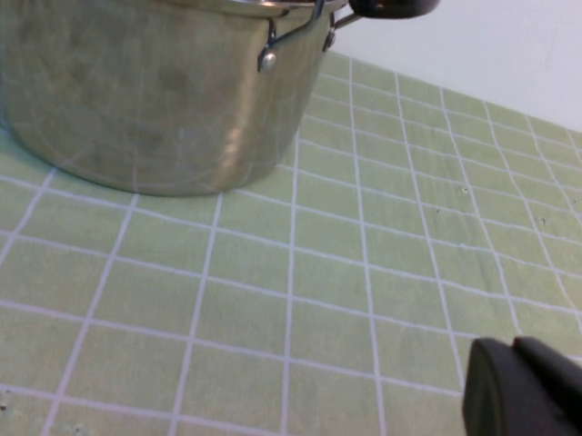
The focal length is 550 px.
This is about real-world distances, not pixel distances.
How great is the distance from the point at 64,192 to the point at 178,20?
12.5cm

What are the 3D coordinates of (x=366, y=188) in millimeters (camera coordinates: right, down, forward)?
(56, -31, 406)

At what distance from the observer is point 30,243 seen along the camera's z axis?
28.1cm

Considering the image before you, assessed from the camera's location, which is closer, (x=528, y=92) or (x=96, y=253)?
(x=96, y=253)

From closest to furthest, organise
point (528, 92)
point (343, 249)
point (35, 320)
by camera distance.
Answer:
point (35, 320)
point (343, 249)
point (528, 92)

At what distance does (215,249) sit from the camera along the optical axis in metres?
0.315

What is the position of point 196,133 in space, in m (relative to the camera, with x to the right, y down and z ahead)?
(-0.050, -0.052, 0.299)

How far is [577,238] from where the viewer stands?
1.442ft

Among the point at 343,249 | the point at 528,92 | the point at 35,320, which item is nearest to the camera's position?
the point at 35,320

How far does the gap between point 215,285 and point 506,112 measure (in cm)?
42.1

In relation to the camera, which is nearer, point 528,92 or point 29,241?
point 29,241

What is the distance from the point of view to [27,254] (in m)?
0.276

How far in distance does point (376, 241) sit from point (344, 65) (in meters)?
0.252

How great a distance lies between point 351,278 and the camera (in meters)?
0.330

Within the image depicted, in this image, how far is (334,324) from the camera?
0.300m

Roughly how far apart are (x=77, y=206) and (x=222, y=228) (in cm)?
8.1

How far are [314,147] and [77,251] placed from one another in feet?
0.666

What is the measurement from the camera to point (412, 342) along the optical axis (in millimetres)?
307

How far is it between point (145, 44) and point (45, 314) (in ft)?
0.436

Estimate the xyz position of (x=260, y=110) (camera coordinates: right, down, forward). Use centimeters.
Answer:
(-1.6, -6.7, 31.1)

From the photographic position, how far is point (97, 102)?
0.917 feet

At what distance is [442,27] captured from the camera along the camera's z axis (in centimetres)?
54.2

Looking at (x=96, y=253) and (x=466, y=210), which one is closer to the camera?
(x=96, y=253)
